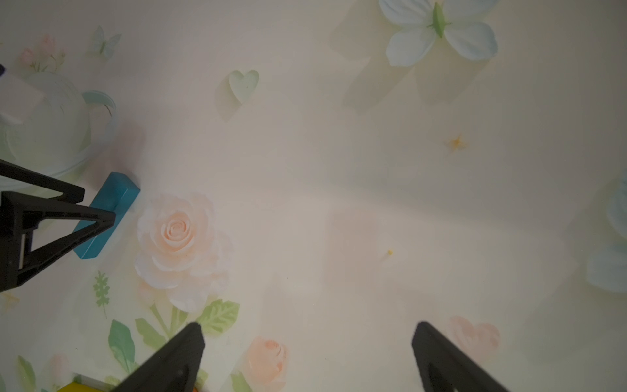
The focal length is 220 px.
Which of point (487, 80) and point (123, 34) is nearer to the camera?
point (487, 80)

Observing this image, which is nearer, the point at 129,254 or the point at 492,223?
the point at 492,223

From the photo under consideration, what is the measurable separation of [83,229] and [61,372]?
6.95 inches

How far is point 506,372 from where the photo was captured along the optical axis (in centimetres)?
16.7

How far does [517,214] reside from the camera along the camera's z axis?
0.563 feet

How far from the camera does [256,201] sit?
0.216 meters

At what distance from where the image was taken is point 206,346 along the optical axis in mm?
216

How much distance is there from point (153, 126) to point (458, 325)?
34.7cm

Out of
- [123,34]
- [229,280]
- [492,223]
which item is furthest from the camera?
[123,34]

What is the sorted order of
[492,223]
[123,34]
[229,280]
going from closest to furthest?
[492,223] → [229,280] → [123,34]

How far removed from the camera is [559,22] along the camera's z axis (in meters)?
0.175

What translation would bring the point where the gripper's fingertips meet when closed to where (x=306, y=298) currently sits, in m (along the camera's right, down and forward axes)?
(-0.003, 0.032, 0.105)

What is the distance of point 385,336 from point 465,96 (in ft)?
0.658

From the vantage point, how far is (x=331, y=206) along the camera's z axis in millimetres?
201

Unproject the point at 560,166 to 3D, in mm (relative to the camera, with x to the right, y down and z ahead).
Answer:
(193, -25, 168)

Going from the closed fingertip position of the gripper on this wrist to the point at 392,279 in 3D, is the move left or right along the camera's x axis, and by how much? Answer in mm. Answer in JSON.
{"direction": "right", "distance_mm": 71}

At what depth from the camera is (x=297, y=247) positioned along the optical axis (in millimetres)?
205

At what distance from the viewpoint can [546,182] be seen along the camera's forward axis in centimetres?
16.9

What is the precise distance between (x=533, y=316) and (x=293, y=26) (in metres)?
0.313

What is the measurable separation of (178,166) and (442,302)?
0.279 metres

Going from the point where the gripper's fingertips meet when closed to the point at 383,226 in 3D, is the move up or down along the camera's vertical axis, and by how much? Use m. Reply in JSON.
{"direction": "up", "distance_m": 0.030}

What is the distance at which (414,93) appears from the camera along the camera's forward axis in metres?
0.193

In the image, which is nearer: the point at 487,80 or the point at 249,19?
the point at 487,80

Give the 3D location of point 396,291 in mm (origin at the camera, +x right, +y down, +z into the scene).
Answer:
(74, 71, 186)

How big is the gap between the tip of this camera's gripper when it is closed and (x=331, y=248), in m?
0.106

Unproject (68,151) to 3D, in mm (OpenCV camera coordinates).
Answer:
(-295, -57, 269)

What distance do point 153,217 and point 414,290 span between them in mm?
267
